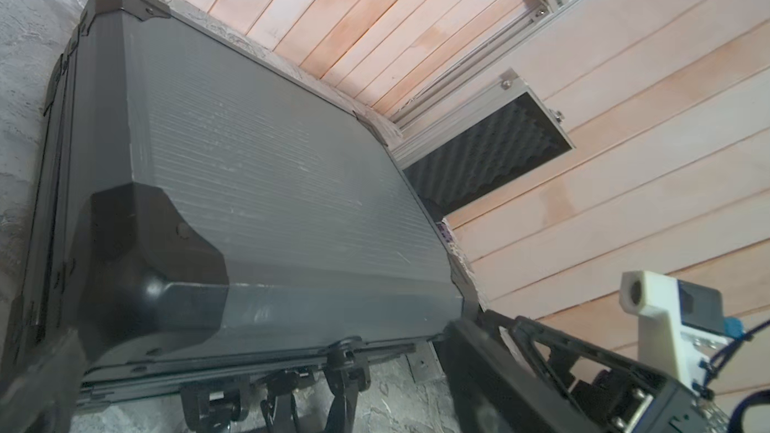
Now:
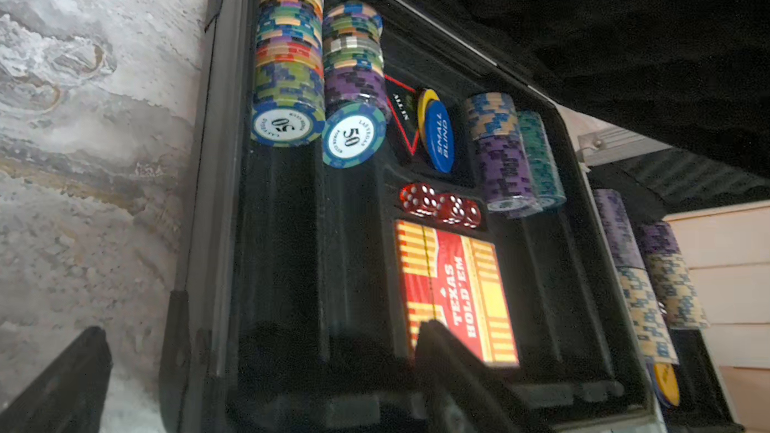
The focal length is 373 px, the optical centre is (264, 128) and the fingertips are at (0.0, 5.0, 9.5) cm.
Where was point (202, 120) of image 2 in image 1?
[38, 179]
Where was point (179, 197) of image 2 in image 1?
[22, 239]
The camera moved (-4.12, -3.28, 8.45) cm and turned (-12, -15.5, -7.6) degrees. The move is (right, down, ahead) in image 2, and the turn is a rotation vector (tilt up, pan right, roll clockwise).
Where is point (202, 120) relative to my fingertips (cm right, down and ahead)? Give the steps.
Same point in image 1: (38, 179)
Lens distortion: small, but non-square pixels can throw off triangulation
Estimated depth ≈ 16.7 cm
Right of the camera = (x - centre x) · depth / focal length = (202 - 264) · 16.7 / 373 = -2.8 cm
Down from the camera = (y - centre y) · depth / focal length = (120 - 128) · 16.7 / 373 = -0.4 cm
From the fingertips = (right, down, depth) - fingertips = (-2.8, -0.4, 16.7) - (0.0, 5.0, 9.5) = (-2.8, -5.4, 7.2) cm
Is that point where the fingertips would close? no
